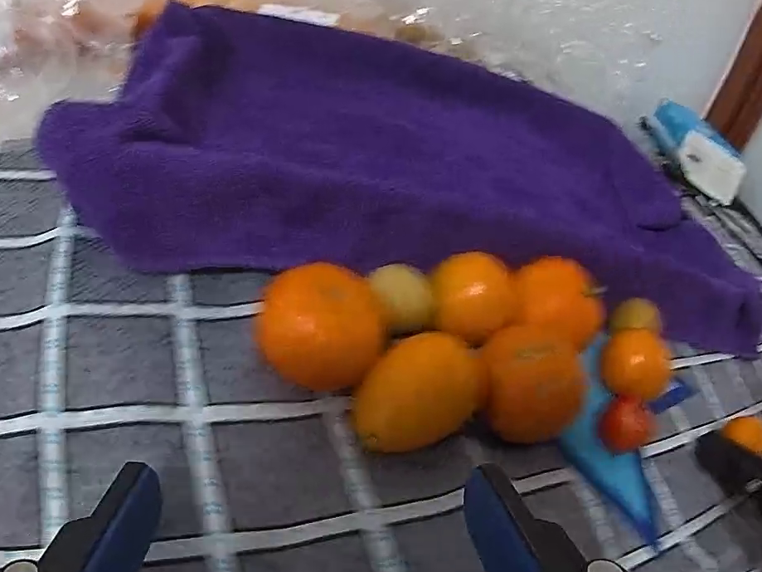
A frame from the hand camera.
In reality, the oval orange fruit at (320, 328) is 3.8 centimeters wide.
The z-distance from the camera to the purple towel is 23.8 centimeters.
The vector from the purple towel at (255, 141) to the oval orange fruit at (320, 328) has a length of 13.5 centimeters.
